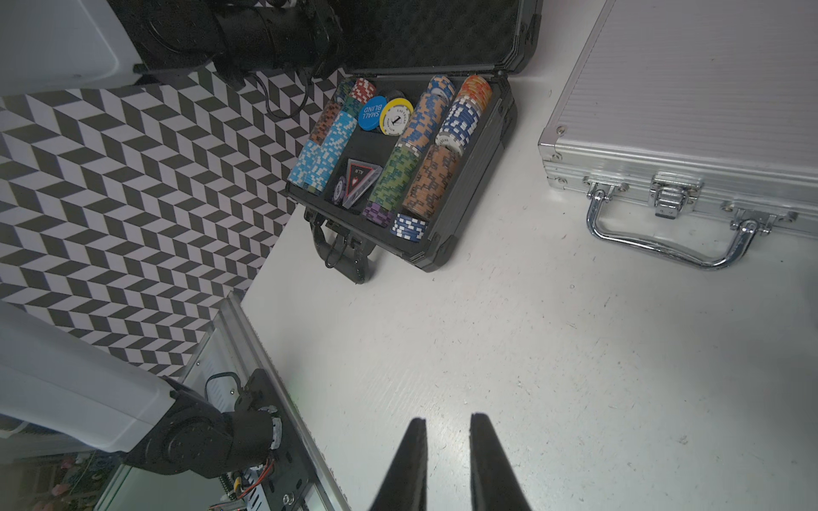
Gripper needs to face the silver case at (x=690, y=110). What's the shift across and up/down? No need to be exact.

Adjust 18 cm to the right and 9 cm up.

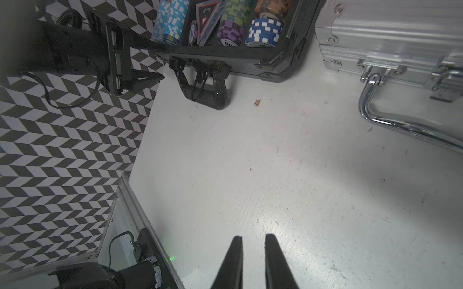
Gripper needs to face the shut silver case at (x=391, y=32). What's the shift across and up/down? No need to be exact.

Adjust 10 cm to the right and 10 cm up.

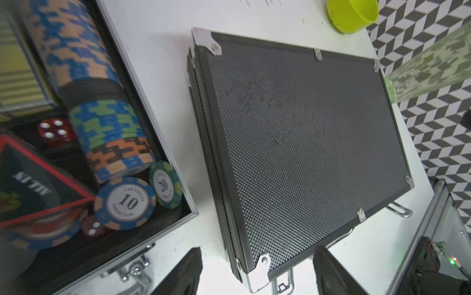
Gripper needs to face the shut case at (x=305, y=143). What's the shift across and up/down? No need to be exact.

Adjust 7 cm to the right and 2 cm up.

